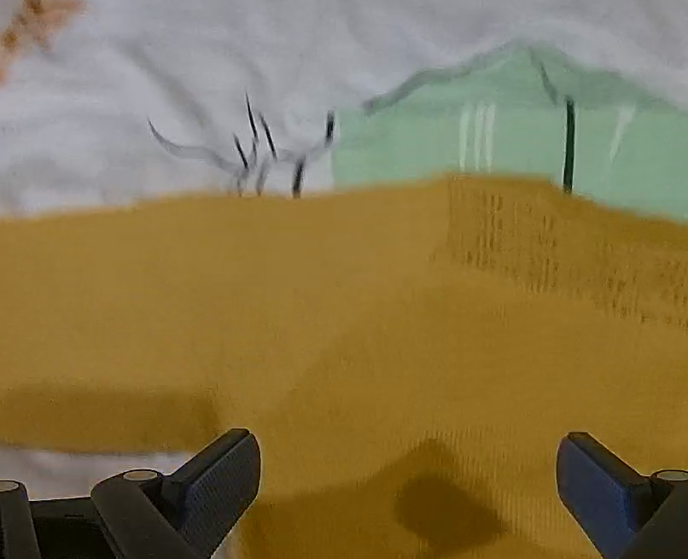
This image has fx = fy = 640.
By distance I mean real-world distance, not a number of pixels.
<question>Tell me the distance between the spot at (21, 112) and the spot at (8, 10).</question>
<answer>20.3 centimetres</answer>
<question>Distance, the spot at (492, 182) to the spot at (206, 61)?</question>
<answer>21.2 centimetres</answer>
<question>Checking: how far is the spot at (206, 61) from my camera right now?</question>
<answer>39.7 centimetres</answer>
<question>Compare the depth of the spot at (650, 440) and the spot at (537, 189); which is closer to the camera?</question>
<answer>The spot at (650, 440)</answer>
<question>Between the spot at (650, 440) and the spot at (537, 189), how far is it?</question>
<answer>14.0 centimetres</answer>
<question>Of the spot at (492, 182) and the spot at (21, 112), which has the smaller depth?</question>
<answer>The spot at (492, 182)</answer>
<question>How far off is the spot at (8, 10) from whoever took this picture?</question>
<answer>49.2 centimetres</answer>
